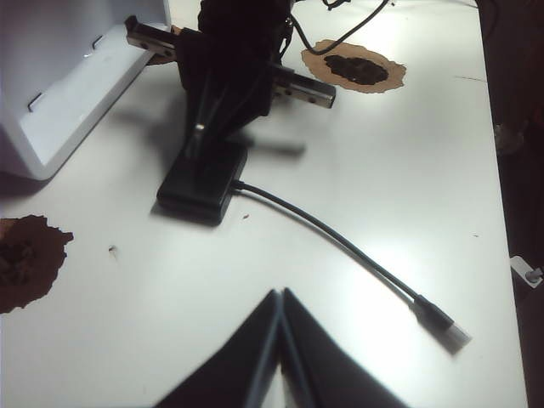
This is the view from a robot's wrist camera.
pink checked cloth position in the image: Not in frame
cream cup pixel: Not in view
range pixel 223,55 to the box at 200,182: 9.4 cm
